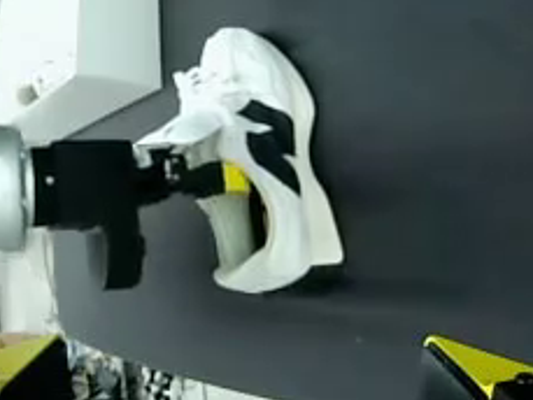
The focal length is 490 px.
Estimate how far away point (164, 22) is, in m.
0.697
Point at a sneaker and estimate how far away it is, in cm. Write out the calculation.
Position in the image: (247, 110)
Edges: (197, 68), (309, 270)
Span in pixels = √((309 - 197)² + (270 - 68)²) = 231 px
True span ≈ 22.7 cm
Depth = focal length × true span / span in pixels = 490 × 22.7 / 231 = 48.2 cm
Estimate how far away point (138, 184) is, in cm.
36.5
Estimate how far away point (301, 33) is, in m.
0.518
